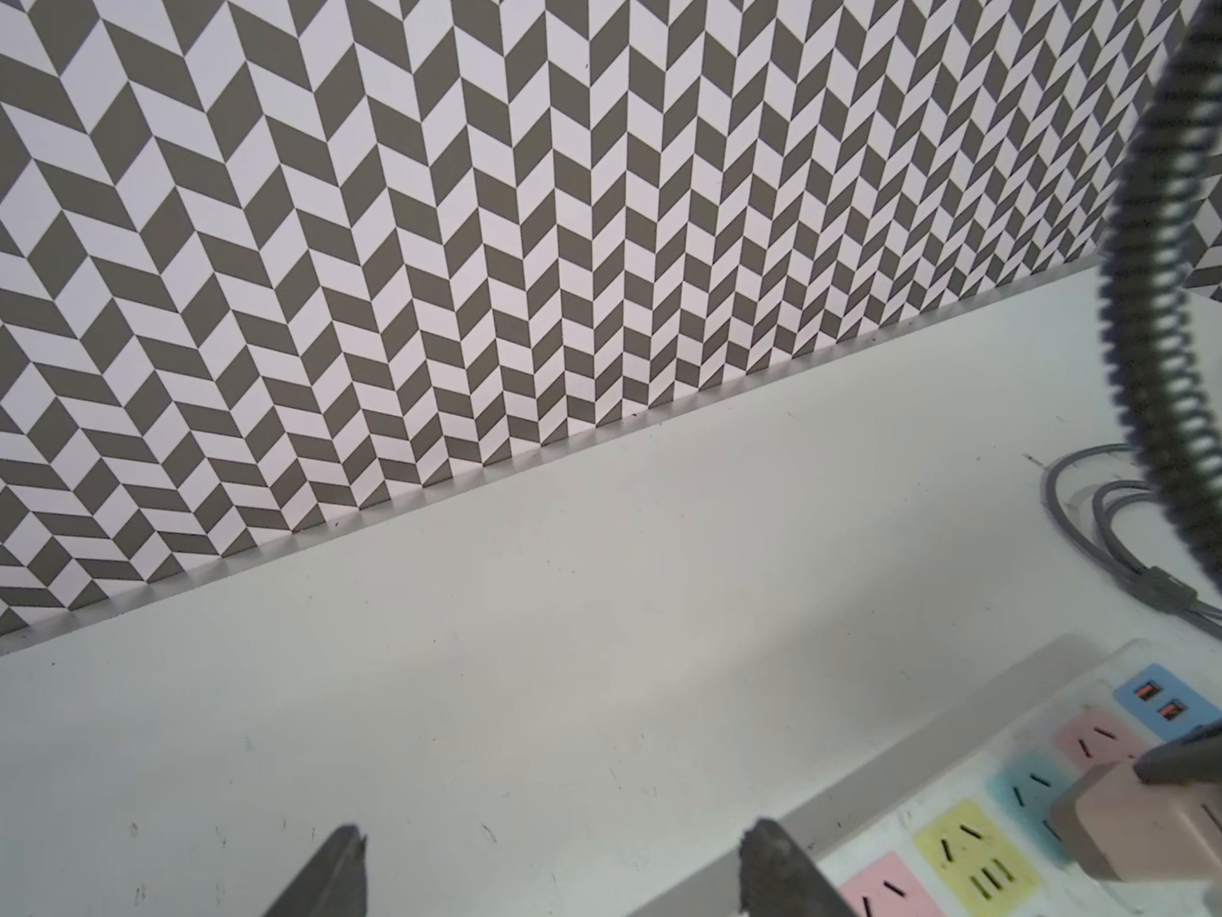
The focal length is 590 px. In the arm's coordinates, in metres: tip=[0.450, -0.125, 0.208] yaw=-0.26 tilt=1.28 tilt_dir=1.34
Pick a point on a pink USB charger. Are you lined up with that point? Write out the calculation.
Pink USB charger: pixel (1139, 825)
Where the gripper would land, going straight down: below the image
Error right in the image ≈ 0.197 m
Error up in the image ≈ 0.041 m
Image right, in the arm's axes = (cos(yaw), sin(yaw)) = (cos(-0.26), sin(-0.26)) = (0.966, -0.257)
Image up, in the arm's axes = (-sin(yaw), cos(yaw)) = (0.257, 0.966)
Move = error right * image right + error up * image up = 0.197 * (0.966, -0.257) + 0.041 * (0.257, 0.966) = (0.201, -0.011) m
New position = tip + move = (0.450, -0.125) + (0.201, -0.011) = (0.651, -0.136) m
Distance to move = sqrt(0.201^2 + (-0.011)^2) = 0.201 m
Lined up (within 0.02 m)? 0.201 >= 0.02, so no
